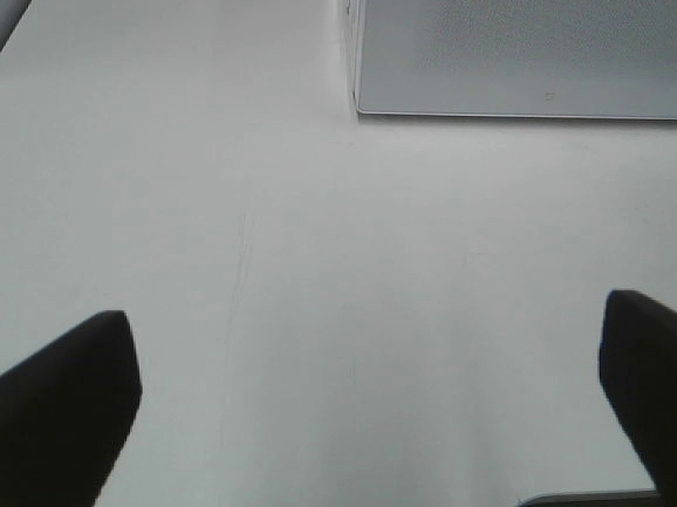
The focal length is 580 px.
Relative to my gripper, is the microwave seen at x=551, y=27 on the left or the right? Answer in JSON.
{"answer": "right"}
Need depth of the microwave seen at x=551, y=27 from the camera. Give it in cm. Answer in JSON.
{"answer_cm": 50.2}
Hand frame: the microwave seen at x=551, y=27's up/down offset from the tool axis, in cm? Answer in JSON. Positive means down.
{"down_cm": -3.4}
